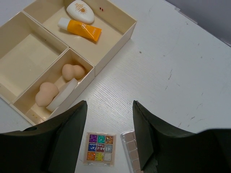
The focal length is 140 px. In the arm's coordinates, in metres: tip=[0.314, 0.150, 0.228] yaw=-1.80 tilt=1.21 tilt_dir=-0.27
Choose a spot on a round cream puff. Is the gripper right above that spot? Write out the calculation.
Round cream puff: pixel (63, 94)
Where the gripper would land: (102, 122)
Gap right in the picture ≈ -0.082 m
Gap up in the picture ≈ 0.044 m
Picture right, in the arm's axes = (cos(yaw), sin(yaw)) = (cos(-1.80), sin(-1.80)) = (-0.227, -0.974)
Picture up, in the arm's axes = (-sin(yaw), cos(yaw)) = (0.974, -0.227)
Move = gap right · picture right + gap up · picture up = -0.082 · (-0.227, -0.974) + 0.044 · (0.974, -0.227) = (0.061, 0.070) m
Target = tip + move = (0.314, 0.150) + (0.061, 0.070) = (0.375, 0.220) m
Distance to move = √(0.061² + 0.070²) = 0.093 m
Lined up (within 0.02 m)? 0.093 ≥ 0.02, so no
